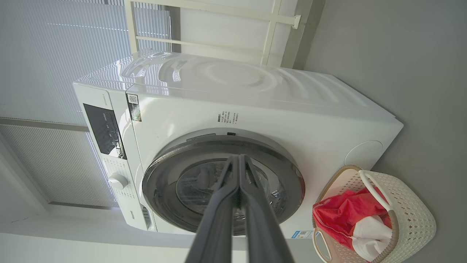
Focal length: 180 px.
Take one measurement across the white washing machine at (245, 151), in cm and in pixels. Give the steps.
True size ≈ 77.9 cm
Endpoints: (91, 132), (371, 168)
Size in the image = √((371 − 91)² + (168 − 132)²) = 282 px
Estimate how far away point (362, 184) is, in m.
0.518
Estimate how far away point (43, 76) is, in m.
1.213
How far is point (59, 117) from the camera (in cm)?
140.0
